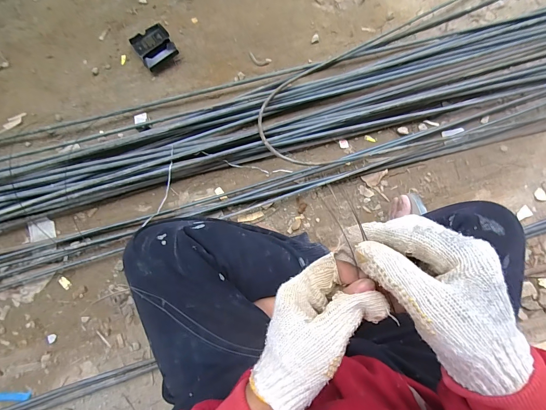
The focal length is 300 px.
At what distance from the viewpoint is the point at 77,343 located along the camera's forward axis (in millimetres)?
604

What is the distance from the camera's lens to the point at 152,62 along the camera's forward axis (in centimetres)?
74.7

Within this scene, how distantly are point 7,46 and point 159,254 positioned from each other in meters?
0.788

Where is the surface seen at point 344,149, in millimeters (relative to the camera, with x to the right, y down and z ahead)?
(166, -128, 702)

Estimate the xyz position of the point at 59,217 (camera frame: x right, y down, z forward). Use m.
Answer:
(-0.470, 0.028, 0.668)

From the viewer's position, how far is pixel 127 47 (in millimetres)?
787

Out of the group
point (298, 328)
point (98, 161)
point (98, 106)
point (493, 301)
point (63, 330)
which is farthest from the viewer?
point (98, 106)

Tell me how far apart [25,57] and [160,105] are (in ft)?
1.274

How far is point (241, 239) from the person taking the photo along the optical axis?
0.494 metres

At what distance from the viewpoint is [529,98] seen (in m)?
0.703

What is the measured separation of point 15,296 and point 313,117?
73.4cm

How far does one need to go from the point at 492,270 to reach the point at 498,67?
2.481 ft

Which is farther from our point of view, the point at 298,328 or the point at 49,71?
the point at 49,71

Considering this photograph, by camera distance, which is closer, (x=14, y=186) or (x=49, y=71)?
(x=14, y=186)

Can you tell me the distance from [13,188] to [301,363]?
0.748 meters

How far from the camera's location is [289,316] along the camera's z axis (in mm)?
237

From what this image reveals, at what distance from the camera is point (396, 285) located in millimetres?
207

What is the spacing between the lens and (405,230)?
0.217 m

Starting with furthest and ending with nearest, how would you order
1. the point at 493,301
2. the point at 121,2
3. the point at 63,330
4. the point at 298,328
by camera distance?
the point at 121,2 > the point at 63,330 > the point at 298,328 > the point at 493,301

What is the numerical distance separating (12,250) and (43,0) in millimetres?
670

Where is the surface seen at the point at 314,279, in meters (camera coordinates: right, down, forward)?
(0.033, 0.060, 0.245)

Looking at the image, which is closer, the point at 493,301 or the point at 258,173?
the point at 493,301

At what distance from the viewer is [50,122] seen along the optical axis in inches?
28.95
